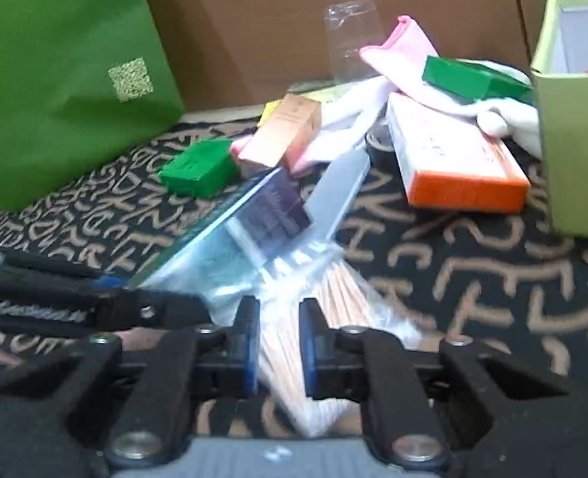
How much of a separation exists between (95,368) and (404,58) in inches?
12.43

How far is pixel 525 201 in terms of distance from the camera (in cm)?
24.3

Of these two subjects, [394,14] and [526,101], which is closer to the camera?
[526,101]

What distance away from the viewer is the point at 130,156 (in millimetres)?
516

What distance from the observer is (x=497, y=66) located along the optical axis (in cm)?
33.7

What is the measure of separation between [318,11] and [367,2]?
6.8 cm

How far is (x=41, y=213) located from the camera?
477 mm

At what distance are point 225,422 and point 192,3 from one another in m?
0.441

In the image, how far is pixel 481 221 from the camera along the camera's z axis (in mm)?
245

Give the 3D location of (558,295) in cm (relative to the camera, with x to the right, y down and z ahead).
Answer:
(11.7, 2.8, 18.8)

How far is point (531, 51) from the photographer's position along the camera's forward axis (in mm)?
335

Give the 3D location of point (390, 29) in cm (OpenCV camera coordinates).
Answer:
(8.7, -18.2, 38.6)

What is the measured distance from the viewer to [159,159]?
471mm

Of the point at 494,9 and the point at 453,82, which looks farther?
the point at 494,9

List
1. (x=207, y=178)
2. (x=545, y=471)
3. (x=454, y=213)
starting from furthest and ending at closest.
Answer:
(x=207, y=178), (x=454, y=213), (x=545, y=471)

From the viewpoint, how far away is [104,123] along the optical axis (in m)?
0.495

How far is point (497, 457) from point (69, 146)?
0.540 metres

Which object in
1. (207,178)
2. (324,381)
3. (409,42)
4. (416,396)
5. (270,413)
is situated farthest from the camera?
(207,178)

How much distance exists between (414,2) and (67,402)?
39.3cm

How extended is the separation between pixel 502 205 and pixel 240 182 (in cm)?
21.1

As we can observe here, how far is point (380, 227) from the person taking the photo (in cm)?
27.3

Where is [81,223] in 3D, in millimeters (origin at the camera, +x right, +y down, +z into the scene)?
(-198, -11, 416)

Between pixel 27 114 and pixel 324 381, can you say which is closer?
pixel 324 381
